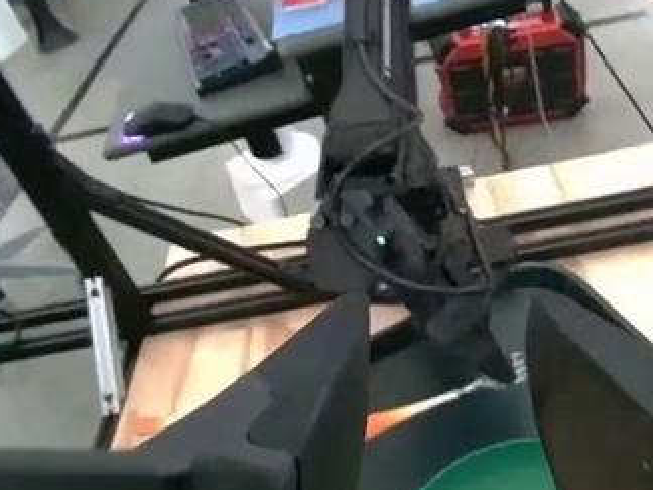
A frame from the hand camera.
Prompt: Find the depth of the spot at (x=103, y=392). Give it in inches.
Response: 30.0

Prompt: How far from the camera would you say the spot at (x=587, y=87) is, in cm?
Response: 250.0

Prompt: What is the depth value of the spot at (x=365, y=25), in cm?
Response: 59.5

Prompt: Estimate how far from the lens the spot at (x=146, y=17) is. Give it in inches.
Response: 161.3

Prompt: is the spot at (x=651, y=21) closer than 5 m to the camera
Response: Yes.

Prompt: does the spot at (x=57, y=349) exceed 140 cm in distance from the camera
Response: No.

